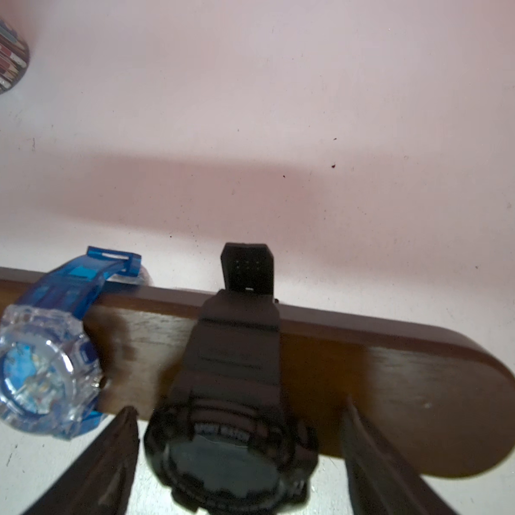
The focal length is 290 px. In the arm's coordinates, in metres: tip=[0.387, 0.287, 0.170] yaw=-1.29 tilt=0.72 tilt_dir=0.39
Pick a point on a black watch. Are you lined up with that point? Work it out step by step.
Black watch: at (227, 455)
Spot straight below the gripper: (243, 421)
Gap right in the image ~ -0.002 m
Gap up in the image ~ -0.004 m
Image right, in the arm's axes = (cos(yaw), sin(yaw)) = (cos(-1.29), sin(-1.29)) = (0.277, -0.961)
Image up, in the arm's axes = (-sin(yaw), cos(yaw)) = (0.961, 0.277)
Move = gap right * image right + gap up * image up = -0.002 * (0.277, -0.961) + (-0.004) * (0.961, 0.277) = (-0.004, 0.001) m
New position = tip + move = (0.387, 0.287) + (-0.004, 0.001) = (0.383, 0.288) m
Length of the move = sqrt((-0.004)**2 + 0.001**2) = 0.004 m
Lined up (within 0.02 m)? 0.004 < 0.02, so yes
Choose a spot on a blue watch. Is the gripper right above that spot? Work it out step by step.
Blue watch: at (40, 378)
Spot straight below the gripper: (243, 421)
Gap right in the image ~ -0.064 m
Gap up in the image ~ 0.012 m
Image right, in the arm's axes = (cos(yaw), sin(yaw)) = (cos(-1.29), sin(-1.29)) = (0.277, -0.961)
Image up, in the arm's axes = (-sin(yaw), cos(yaw)) = (0.961, 0.277)
Move = gap right * image right + gap up * image up = -0.064 * (0.277, -0.961) + 0.012 * (0.961, 0.277) = (-0.006, 0.065) m
New position = tip + move = (0.387, 0.287) + (-0.006, 0.065) = (0.381, 0.352) m
Length of the move = sqrt((-0.006)**2 + 0.065**2) = 0.065 m
Lined up (within 0.02 m)? 0.065 >= 0.02, so no
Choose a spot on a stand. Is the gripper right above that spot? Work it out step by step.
Stand: at (401, 378)
Spot straight below the gripper: (243, 421)
Gap right in the image ~ 0.051 m
Gap up in the image ~ 0.013 m
Image right, in the arm's axes = (cos(yaw), sin(yaw)) = (cos(-1.29), sin(-1.29)) = (0.277, -0.961)
Image up, in the arm's axes = (-sin(yaw), cos(yaw)) = (0.961, 0.277)
Move = gap right * image right + gap up * image up = 0.051 * (0.277, -0.961) + 0.013 * (0.961, 0.277) = (0.027, -0.045) m
New position = tip + move = (0.387, 0.287) + (0.027, -0.045) = (0.414, 0.242) m
Length of the move = sqrt(0.027**2 + (-0.045)**2) = 0.052 m
Lined up (within 0.02 m)? 0.052 >= 0.02, so no
